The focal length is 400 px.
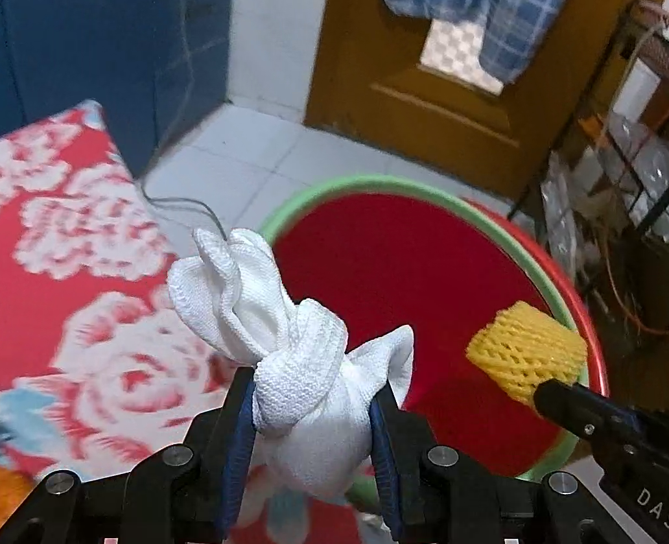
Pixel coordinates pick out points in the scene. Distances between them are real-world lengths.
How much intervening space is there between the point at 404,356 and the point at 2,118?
2.406ft

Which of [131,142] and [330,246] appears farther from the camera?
[131,142]

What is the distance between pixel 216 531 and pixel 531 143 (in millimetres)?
1269

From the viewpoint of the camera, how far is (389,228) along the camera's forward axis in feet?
1.11

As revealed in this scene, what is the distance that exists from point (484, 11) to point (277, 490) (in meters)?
1.06

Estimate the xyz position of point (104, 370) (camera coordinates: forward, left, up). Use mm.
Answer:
(162, 108, -46)

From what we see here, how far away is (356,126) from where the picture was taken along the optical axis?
1.24 m

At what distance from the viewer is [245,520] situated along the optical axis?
0.450 feet

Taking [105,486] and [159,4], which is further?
[159,4]

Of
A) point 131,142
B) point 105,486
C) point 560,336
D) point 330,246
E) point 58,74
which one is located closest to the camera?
point 105,486

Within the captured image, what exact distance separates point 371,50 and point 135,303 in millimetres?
1090

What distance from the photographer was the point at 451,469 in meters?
0.07

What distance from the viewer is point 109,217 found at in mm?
218

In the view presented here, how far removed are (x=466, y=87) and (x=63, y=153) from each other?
42.28 inches

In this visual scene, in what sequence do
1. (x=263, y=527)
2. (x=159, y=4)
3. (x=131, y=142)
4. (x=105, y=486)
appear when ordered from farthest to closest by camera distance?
1. (x=131, y=142)
2. (x=159, y=4)
3. (x=263, y=527)
4. (x=105, y=486)

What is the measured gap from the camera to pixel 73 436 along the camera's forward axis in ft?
0.46

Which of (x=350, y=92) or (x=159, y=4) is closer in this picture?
(x=159, y=4)

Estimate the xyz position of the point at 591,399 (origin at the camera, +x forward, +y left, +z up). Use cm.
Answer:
(15.3, -12.2, -5.9)

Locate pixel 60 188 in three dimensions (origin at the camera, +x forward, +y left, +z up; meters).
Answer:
(0.225, 0.188, 0.059)

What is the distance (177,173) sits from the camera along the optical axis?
3.434ft

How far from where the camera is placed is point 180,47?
0.88 metres

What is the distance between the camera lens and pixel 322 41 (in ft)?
3.42

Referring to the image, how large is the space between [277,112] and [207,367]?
1.27 meters
